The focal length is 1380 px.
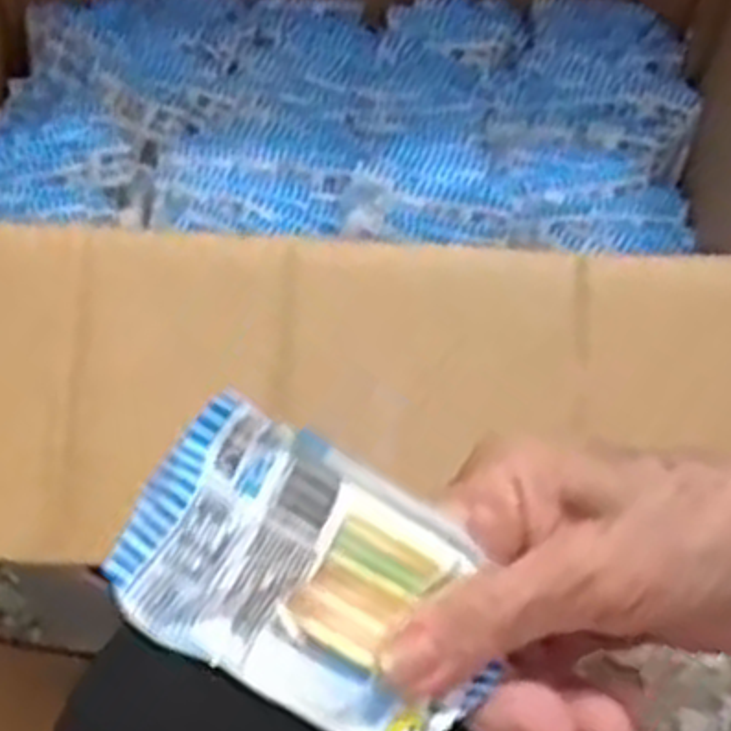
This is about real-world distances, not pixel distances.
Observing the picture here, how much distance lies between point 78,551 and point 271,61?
378 mm

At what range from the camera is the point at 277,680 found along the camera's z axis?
0.335 meters

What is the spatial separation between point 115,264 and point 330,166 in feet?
0.922

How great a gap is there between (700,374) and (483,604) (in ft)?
0.638

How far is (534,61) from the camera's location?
766 mm

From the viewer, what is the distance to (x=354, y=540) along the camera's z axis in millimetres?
342

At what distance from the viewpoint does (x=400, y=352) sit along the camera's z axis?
48.7 cm

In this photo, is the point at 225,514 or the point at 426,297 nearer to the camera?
the point at 225,514

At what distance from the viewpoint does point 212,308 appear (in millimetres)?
485

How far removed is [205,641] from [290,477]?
4.5cm

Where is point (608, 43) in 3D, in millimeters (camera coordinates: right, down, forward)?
(130, -173, 768)

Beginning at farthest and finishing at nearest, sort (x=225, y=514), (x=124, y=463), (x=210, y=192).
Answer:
(x=210, y=192) > (x=124, y=463) > (x=225, y=514)

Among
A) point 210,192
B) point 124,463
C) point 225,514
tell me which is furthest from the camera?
point 210,192

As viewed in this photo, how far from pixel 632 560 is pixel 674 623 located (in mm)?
25

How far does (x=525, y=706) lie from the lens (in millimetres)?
345

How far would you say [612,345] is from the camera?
0.502 meters

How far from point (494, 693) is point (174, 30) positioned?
49.6cm

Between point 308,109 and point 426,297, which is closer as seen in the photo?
point 426,297

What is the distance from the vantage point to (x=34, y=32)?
2.513 ft

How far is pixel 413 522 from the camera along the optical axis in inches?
13.70

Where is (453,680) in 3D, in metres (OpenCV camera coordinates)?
(0.022, 0.079, 0.344)

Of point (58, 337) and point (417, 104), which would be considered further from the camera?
point (417, 104)

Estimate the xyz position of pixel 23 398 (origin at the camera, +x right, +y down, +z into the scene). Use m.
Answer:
(-0.120, 0.012, 0.476)
